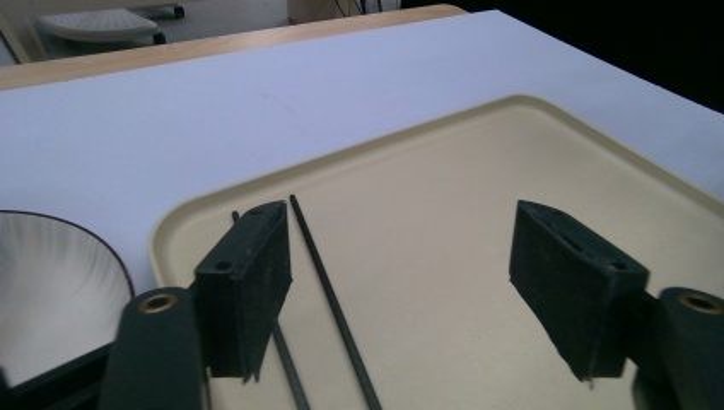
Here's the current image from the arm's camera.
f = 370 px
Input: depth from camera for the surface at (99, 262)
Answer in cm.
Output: about 18.6 cm
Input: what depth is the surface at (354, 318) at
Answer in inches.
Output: about 7.9 in
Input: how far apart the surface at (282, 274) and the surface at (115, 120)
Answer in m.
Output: about 0.293 m
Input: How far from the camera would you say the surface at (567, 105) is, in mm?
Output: about 399 mm
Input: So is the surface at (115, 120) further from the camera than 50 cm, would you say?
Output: no
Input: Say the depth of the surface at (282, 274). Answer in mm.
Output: about 92 mm
